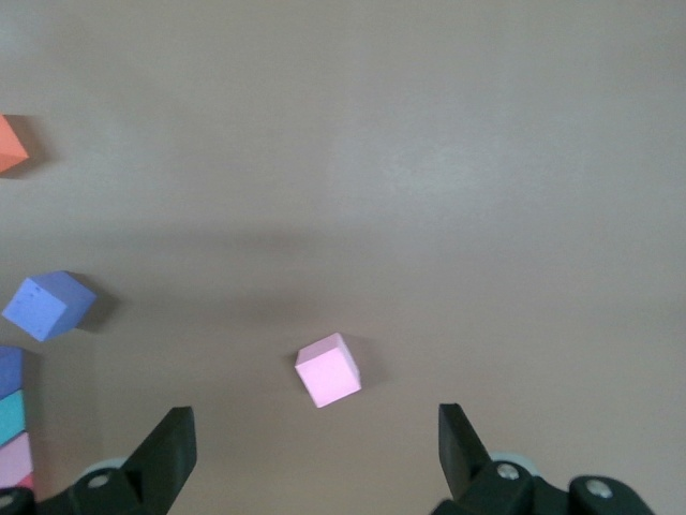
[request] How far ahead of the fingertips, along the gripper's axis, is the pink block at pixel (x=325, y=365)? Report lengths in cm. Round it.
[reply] 34cm forward.
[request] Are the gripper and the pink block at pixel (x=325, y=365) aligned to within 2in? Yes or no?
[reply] No.
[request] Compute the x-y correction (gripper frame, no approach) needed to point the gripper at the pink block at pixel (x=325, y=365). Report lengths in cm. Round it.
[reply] 1cm left, 11cm down.
